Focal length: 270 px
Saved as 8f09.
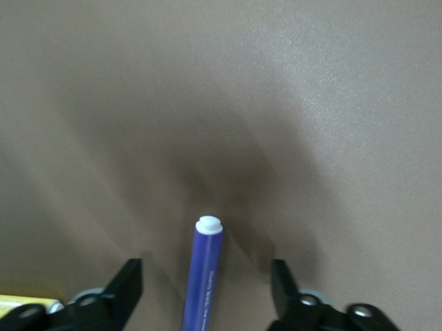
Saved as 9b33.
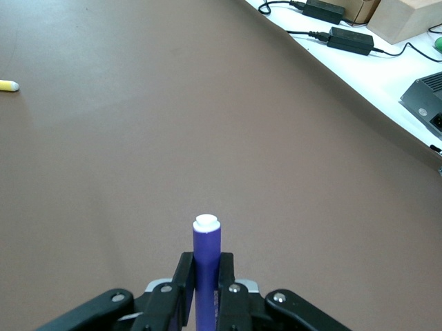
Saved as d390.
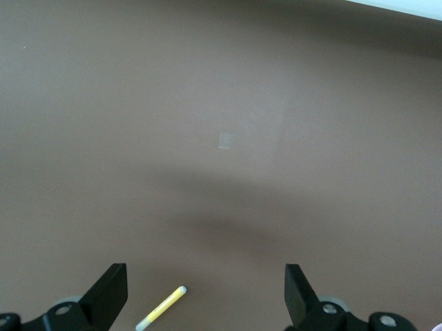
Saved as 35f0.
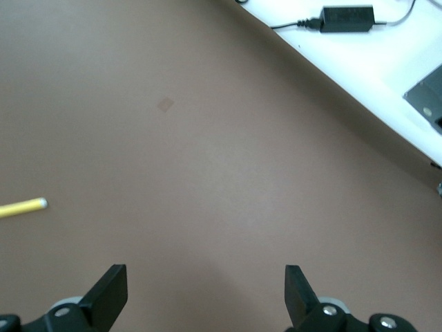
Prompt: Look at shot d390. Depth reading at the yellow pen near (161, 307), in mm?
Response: 520 mm.

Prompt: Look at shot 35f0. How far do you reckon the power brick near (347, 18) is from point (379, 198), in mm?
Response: 374 mm.

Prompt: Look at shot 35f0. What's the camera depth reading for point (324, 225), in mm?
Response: 477 mm.

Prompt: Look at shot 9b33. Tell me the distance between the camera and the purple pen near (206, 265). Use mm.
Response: 147 mm.

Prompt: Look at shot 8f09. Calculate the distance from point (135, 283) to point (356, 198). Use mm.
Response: 126 mm.

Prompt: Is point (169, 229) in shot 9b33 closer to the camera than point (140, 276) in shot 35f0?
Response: Yes.

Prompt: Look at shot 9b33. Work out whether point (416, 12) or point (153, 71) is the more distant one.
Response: Point (416, 12).

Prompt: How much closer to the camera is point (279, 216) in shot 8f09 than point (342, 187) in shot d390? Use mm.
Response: 333 mm.

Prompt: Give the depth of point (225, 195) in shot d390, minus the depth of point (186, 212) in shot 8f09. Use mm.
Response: 345 mm.

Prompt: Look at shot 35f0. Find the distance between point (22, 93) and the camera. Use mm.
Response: 566 mm.

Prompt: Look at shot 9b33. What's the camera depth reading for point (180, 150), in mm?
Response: 421 mm.

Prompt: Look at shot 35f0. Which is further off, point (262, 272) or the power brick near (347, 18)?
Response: The power brick near (347, 18).

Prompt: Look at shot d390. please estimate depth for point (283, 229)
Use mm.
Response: 493 mm.

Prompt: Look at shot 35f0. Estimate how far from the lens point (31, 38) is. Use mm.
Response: 597 mm.

